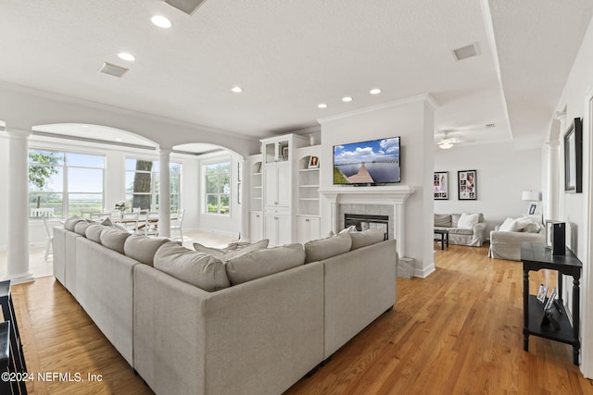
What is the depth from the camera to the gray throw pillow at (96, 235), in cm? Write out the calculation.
Opposite edges: (85, 236), (109, 227)
Physical span across the view ≈ 25.2 cm
Span in the image = sqrt((109 - 85)^2 + (236 - 227)^2) = 26 px
Focal length ≈ 290 px
Distance = focal length * physical span / span in the image = 290 * 25.2 / 26 = 281.1 cm
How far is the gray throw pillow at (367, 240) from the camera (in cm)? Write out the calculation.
Opposite edges: (351, 241), (384, 234)
Physical span across the view ≈ 31.7 cm
Span in the image = sqrt((384 - 351)^2 + (241 - 234)^2) = 34 px
Distance = focal length * physical span / span in the image = 290 * 31.7 / 34 = 270.4 cm
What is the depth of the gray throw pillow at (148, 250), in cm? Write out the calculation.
Opposite edges: (128, 237), (167, 241)
Physical span across the view ≈ 27.7 cm
Span in the image = sqrt((167 - 128)^2 + (241 - 237)^2) = 39 px
Distance = focal length * physical span / span in the image = 290 * 27.7 / 39 = 206.0 cm
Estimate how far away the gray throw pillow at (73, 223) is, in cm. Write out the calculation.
Opposite edges: (66, 230), (79, 217)
Physical span across the view ≈ 22.7 cm
Span in the image = sqrt((79 - 66)^2 + (230 - 217)^2) = 18 px
Distance = focal length * physical span / span in the image = 290 * 22.7 / 18 = 365.7 cm
